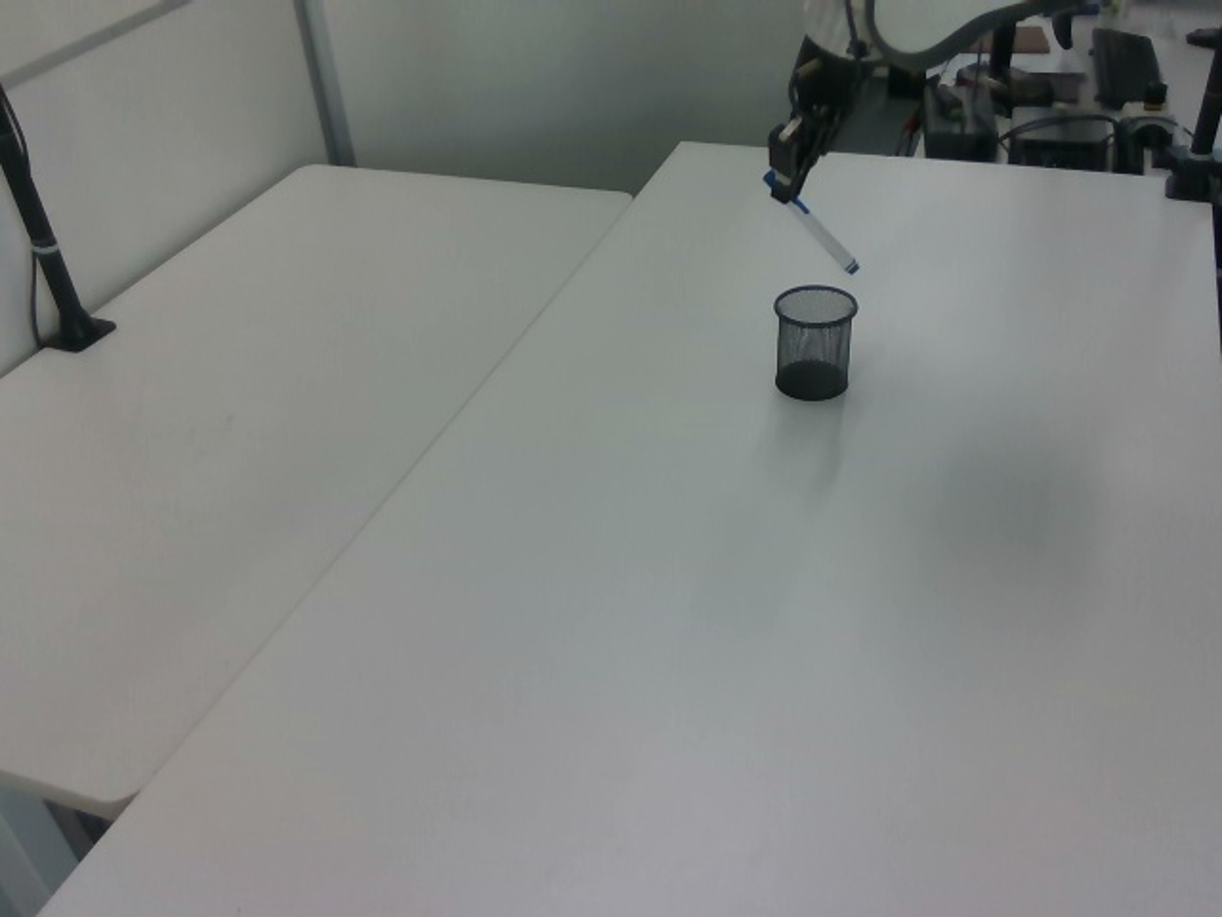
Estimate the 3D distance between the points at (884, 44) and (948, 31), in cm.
5.5
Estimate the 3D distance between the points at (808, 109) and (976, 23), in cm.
23.7
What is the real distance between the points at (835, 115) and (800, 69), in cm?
7.2
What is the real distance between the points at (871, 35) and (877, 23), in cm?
2.1
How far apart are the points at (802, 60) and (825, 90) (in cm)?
3.8
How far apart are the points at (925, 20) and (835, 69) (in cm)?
17.7
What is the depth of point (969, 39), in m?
0.951
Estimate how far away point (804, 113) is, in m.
1.159
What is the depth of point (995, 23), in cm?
93.4
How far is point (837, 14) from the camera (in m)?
1.079
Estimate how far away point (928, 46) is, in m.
0.962
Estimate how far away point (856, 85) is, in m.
1.135
